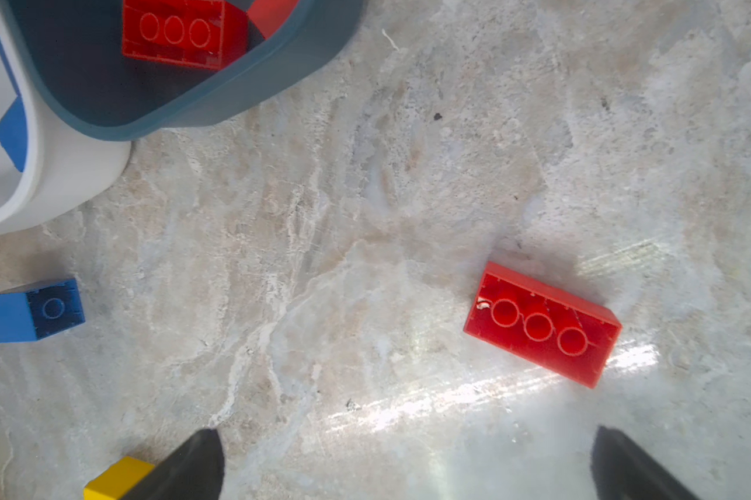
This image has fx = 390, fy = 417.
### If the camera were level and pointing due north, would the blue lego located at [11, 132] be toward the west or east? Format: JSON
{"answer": "west"}

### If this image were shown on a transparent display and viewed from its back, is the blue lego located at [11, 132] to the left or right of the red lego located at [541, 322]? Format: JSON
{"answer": "right"}

